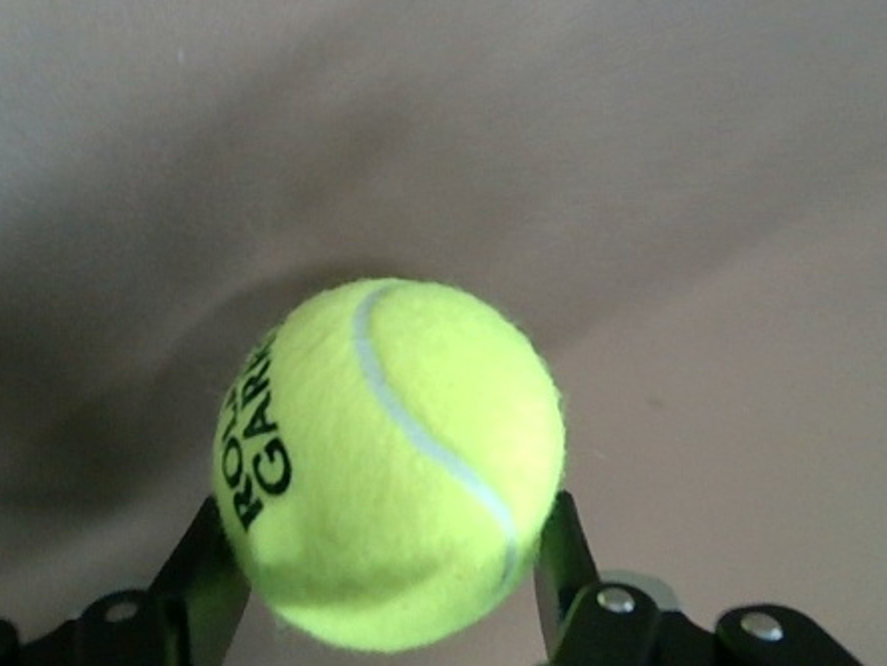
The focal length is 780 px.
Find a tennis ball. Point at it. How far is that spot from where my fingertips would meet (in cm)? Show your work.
Where the fingertips would meet: at (389, 527), depth ≈ 16.4 cm
Tennis ball: at (388, 443), depth ≈ 13.4 cm
Forward = object depth − fingertip depth = 13.4 − 16.4 = -3.0 cm
Right of the fingertips ≈ 0.2 cm
Down from the fingertips ≈ -2.6 cm
Distance = √(forward² + right² + down²) = √((-3.0)² + 0.2² + (-2.6)²) = 4.0 cm
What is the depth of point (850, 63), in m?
0.192
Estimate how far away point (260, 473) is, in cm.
14.4
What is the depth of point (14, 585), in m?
0.211
